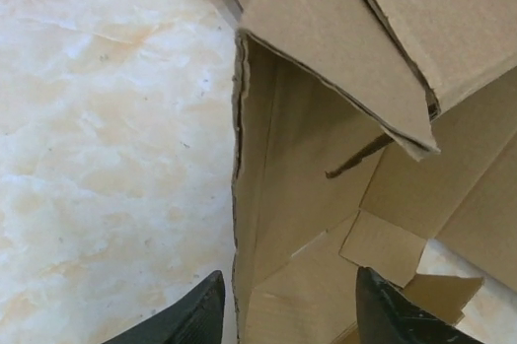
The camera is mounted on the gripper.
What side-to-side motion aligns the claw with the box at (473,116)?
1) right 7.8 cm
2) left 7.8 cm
1
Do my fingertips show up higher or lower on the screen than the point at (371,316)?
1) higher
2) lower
1
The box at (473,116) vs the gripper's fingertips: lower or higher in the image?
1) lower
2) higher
2
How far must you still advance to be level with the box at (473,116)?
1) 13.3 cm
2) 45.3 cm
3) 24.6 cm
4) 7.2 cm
4
